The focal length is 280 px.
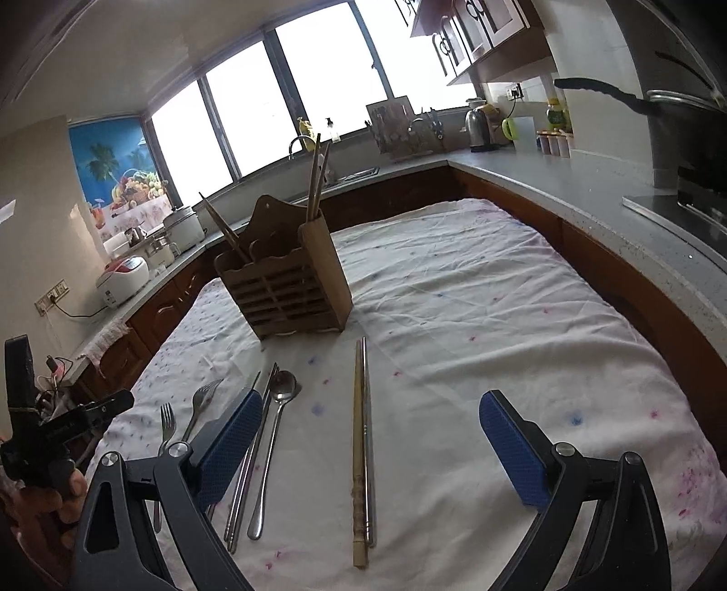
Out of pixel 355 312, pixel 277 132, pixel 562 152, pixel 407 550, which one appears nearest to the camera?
pixel 407 550

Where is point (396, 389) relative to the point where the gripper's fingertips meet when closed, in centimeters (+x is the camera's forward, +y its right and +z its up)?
(11.8, 2.4, -3.4)

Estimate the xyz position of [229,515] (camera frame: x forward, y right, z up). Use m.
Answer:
(0.171, -0.121, -0.176)

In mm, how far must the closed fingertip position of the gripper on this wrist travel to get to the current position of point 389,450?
98

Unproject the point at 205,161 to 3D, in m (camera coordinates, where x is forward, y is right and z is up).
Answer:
(1.803, -1.371, 1.263)

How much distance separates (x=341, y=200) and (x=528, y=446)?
4.510 ft

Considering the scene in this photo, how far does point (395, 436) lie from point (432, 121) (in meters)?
1.702

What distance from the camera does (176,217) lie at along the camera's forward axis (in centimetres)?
153.4

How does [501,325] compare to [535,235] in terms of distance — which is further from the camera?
[535,235]

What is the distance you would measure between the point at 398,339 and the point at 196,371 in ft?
1.060

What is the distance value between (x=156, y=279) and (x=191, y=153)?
1.364 meters

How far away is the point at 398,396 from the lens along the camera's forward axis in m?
0.239

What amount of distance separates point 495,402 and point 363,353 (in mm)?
216

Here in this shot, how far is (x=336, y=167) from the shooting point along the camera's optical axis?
5.610 feet

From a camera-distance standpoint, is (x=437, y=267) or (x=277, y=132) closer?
(x=437, y=267)

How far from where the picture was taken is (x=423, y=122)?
1350 mm

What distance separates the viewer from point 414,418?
214mm

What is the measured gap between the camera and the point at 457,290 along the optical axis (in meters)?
0.340

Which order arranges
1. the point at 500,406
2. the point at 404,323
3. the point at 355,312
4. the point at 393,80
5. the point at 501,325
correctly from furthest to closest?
the point at 393,80 → the point at 355,312 → the point at 404,323 → the point at 501,325 → the point at 500,406

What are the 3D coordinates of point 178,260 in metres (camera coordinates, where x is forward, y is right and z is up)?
(1.428, -1.183, 0.317)

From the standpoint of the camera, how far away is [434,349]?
10.72 inches

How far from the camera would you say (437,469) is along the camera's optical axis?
17.0 centimetres

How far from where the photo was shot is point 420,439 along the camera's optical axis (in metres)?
0.197

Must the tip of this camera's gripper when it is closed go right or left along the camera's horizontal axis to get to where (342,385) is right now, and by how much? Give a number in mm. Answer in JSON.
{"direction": "left", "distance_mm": 28}

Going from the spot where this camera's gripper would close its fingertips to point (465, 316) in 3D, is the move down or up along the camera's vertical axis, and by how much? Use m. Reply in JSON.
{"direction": "up", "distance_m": 0.031}

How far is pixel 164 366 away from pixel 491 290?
572 millimetres

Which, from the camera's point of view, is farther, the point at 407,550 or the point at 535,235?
the point at 535,235
